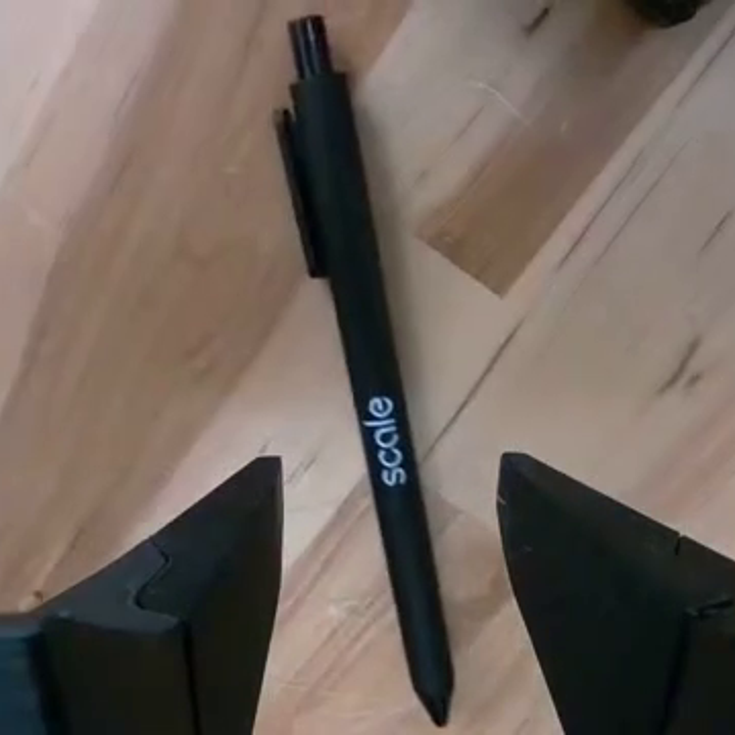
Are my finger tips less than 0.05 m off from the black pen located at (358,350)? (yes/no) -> yes
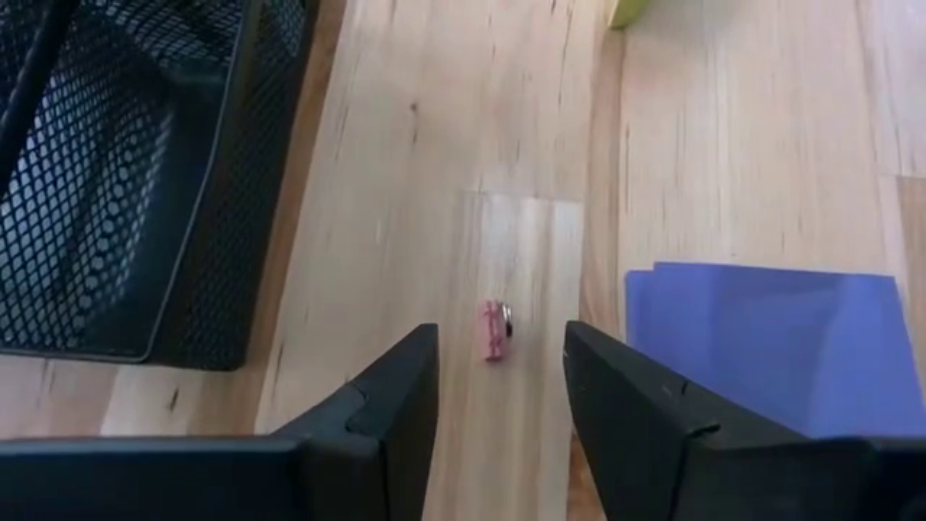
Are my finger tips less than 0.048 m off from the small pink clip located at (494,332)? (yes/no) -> yes
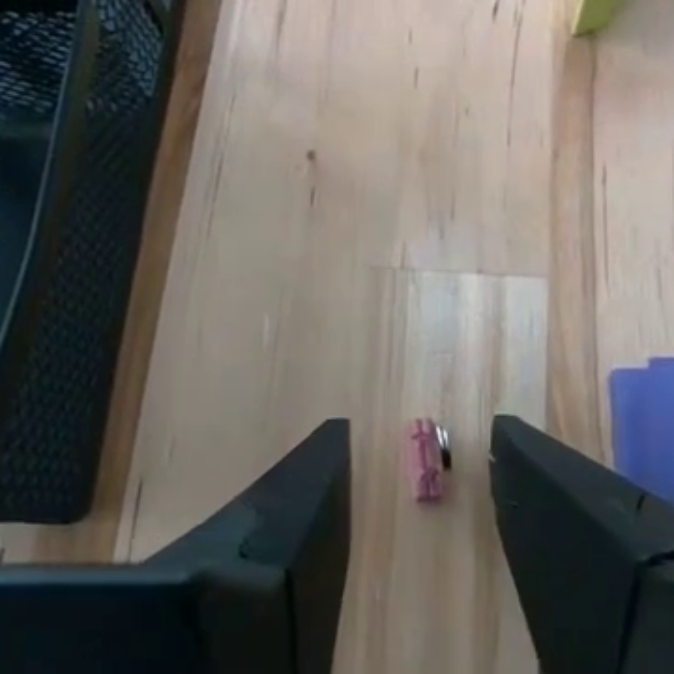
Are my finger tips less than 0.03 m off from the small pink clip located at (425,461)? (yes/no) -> yes
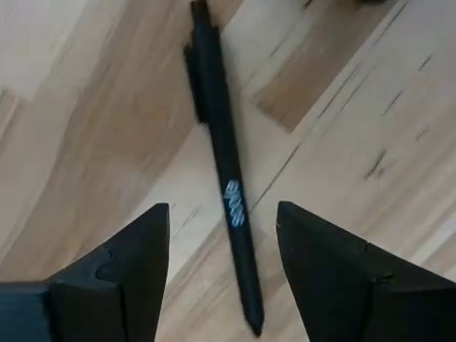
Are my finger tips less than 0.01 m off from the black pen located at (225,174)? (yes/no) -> no
